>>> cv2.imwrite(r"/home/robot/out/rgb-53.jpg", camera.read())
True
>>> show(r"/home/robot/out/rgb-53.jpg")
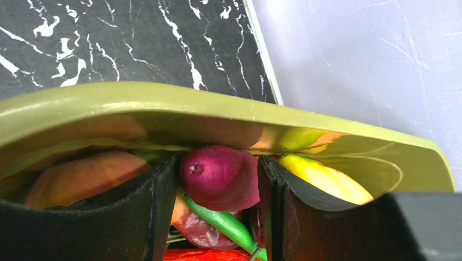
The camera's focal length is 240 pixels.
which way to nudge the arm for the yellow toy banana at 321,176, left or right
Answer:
right
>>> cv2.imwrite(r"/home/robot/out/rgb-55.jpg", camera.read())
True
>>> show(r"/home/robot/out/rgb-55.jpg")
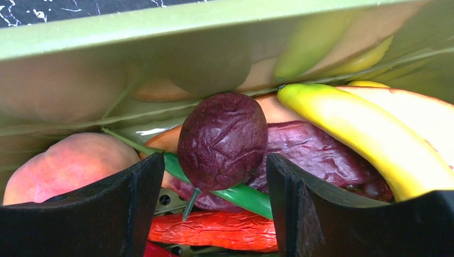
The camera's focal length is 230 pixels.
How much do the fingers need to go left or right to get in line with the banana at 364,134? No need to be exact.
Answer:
9 centimeters right
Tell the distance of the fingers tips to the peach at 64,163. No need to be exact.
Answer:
about 9 centimeters
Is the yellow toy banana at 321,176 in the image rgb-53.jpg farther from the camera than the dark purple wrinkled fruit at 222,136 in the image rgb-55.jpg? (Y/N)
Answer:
Y
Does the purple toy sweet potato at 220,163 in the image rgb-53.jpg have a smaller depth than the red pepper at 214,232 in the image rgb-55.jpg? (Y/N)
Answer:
Y
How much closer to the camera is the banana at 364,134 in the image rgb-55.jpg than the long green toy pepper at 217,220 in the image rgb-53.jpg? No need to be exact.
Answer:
5 centimeters
